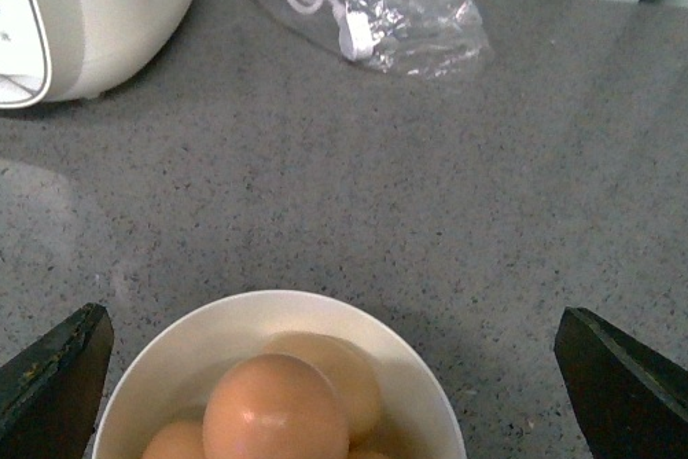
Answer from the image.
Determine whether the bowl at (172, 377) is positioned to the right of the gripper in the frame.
no

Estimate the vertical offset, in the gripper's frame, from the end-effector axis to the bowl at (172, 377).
3.4 inches down

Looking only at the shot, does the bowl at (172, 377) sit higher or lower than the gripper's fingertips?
lower

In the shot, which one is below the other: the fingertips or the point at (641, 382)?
the point at (641, 382)

